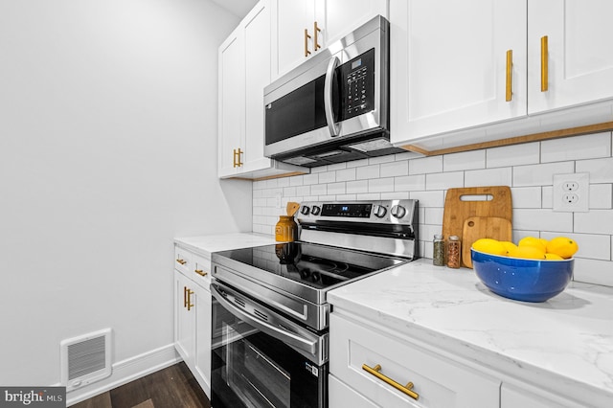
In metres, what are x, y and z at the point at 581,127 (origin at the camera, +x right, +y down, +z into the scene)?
(0.91, -0.25, 0.90)

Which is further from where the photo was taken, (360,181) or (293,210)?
(293,210)

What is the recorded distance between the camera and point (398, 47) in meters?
1.07

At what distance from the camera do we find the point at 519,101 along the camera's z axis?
2.57 ft

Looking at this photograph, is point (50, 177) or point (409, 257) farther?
point (50, 177)

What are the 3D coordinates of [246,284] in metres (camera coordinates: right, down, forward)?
(-0.26, 0.35, 1.16)

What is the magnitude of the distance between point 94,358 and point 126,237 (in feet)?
2.54

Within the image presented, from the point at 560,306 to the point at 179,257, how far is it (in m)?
2.04

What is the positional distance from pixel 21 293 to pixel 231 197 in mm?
1396

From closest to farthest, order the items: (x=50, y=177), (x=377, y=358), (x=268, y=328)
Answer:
(x=377, y=358) < (x=268, y=328) < (x=50, y=177)

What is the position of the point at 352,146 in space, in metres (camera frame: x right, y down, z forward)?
(0.23, -0.28, 1.32)

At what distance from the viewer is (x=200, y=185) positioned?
221 centimetres

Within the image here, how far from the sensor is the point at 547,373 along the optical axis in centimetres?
45

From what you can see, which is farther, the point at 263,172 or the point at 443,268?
the point at 263,172

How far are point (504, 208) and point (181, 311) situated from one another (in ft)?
6.62

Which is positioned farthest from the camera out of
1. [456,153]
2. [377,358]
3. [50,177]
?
[50,177]

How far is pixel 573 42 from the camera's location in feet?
2.31

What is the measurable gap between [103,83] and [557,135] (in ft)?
7.95

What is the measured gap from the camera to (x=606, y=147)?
875 mm

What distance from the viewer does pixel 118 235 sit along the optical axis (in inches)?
72.1

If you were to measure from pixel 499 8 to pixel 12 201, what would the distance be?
7.77 feet

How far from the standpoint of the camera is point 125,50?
1.87 metres

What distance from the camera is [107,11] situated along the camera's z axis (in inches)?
70.7
